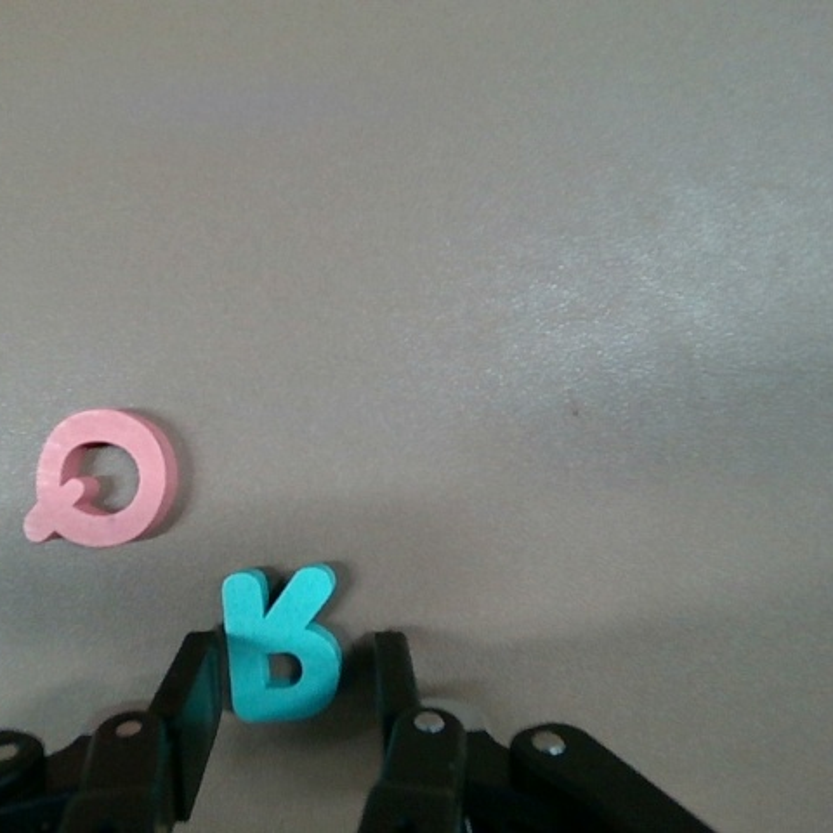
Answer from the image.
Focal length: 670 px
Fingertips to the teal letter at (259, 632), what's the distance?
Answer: That's about 0.018 m.
